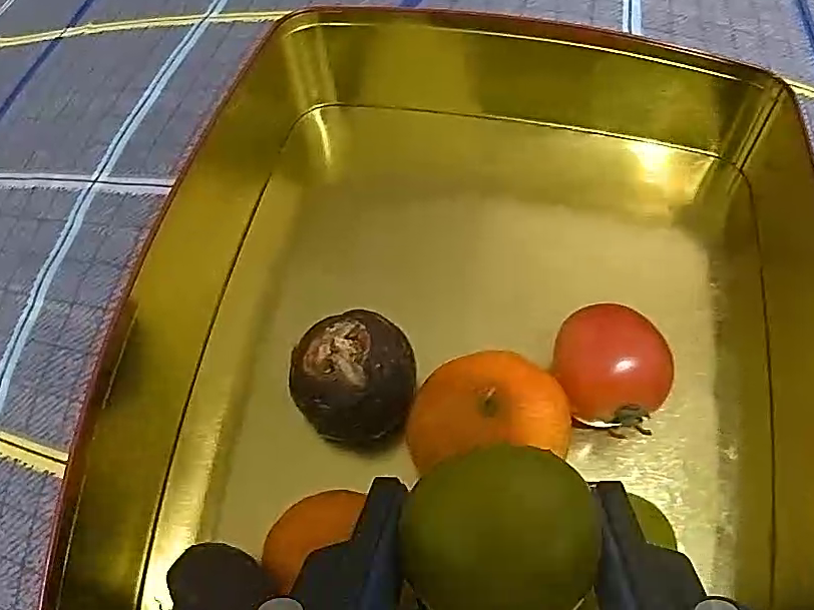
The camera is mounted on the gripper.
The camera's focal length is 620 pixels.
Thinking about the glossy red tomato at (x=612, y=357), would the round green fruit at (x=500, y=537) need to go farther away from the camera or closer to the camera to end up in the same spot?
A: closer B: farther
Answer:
B: farther
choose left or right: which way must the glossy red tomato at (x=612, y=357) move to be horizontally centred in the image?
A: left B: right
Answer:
A: left
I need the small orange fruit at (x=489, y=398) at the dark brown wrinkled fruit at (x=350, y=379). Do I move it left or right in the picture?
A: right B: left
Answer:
B: left
